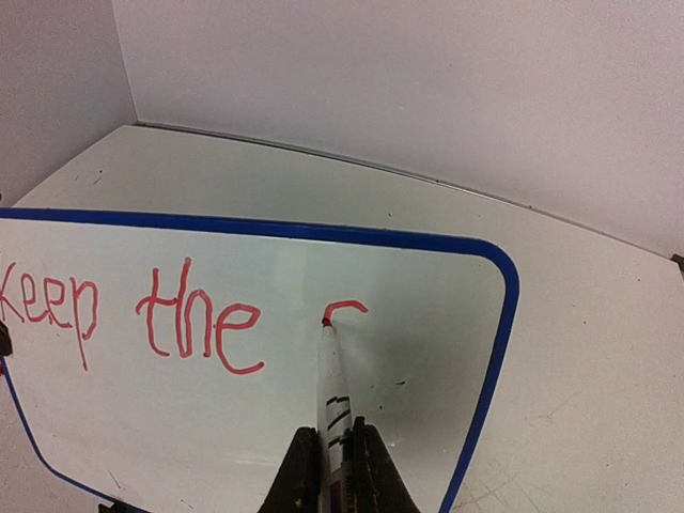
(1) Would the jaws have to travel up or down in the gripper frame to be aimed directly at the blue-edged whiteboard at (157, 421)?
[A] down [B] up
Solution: A
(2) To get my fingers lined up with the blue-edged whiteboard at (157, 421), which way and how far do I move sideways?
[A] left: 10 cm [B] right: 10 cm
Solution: A
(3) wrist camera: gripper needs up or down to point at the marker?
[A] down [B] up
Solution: B
